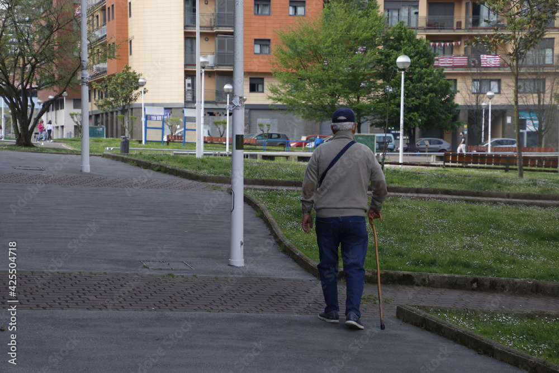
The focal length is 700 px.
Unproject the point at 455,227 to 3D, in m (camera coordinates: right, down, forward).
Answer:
(3.24, 0.75, 12.95)

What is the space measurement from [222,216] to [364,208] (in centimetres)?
739

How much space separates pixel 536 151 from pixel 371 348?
4767cm

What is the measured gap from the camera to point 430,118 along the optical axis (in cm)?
5341

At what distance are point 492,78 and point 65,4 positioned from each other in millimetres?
40160

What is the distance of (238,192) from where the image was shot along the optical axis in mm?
9312

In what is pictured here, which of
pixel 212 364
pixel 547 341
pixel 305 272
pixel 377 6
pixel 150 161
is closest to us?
pixel 212 364

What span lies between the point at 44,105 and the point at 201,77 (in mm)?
29572

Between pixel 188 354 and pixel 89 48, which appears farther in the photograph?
pixel 89 48

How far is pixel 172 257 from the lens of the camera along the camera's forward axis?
378 inches

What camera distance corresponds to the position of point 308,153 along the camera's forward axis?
3778cm

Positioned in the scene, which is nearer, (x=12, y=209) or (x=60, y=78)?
(x=12, y=209)

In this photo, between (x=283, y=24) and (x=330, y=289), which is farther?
(x=283, y=24)

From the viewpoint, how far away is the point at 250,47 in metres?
60.8

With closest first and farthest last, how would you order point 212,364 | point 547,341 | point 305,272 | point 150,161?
point 212,364
point 547,341
point 305,272
point 150,161

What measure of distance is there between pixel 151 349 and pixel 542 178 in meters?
24.5

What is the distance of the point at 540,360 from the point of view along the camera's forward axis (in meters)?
5.17

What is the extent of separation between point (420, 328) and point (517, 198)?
13397mm

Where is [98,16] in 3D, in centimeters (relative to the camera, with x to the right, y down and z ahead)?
(-1806, -1692, 7000)

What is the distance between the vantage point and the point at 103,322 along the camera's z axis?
5.93 m

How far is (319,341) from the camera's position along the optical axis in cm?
577

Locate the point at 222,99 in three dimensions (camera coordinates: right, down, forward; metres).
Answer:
(-5.04, -7.62, 61.84)

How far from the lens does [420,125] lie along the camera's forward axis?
175ft
